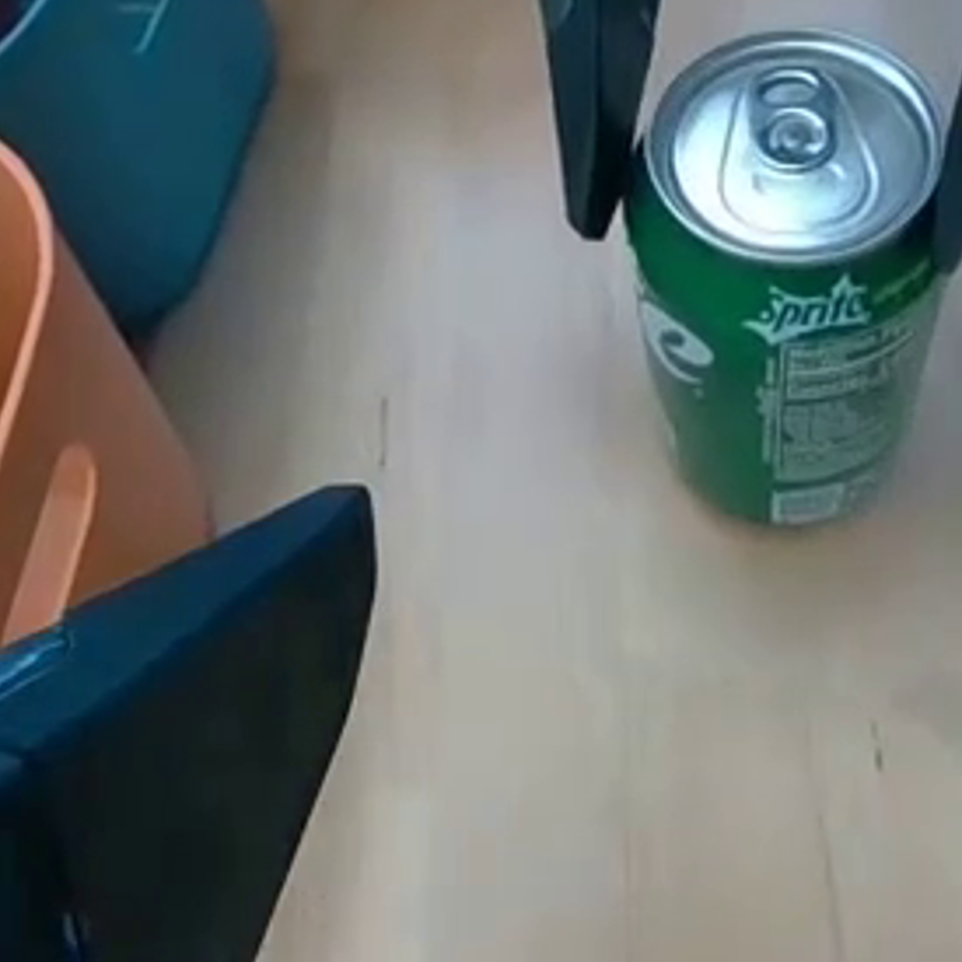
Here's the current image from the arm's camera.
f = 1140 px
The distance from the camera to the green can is 20.8 centimetres.
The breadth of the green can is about 5.7 centimetres.
